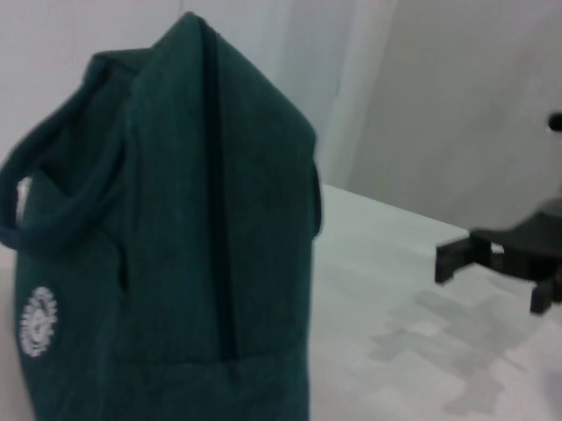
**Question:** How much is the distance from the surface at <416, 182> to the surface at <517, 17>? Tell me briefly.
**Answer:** About 0.49 m apart.

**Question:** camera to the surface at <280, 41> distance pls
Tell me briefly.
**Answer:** Depth: 0.95 m.

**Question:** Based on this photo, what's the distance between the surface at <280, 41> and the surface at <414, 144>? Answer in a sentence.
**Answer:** They're about 0.68 m apart.

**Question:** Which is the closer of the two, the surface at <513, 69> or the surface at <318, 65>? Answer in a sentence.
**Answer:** The surface at <318, 65> is nearer the lens.

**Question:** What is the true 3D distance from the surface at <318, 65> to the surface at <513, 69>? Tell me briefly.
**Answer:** Approximately 0.58 m.

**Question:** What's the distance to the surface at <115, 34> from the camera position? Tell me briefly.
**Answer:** About 0.61 m.

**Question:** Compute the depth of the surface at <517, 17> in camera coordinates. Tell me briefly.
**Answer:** 1.36 m, roughly.

